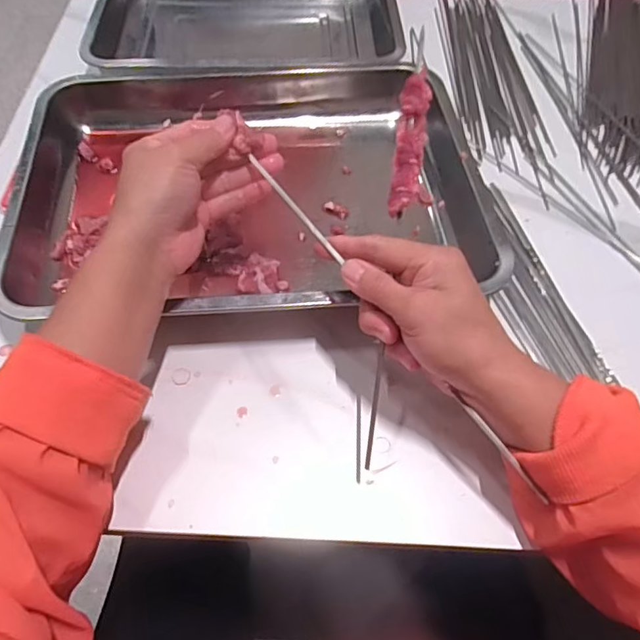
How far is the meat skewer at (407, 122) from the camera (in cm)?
33.4
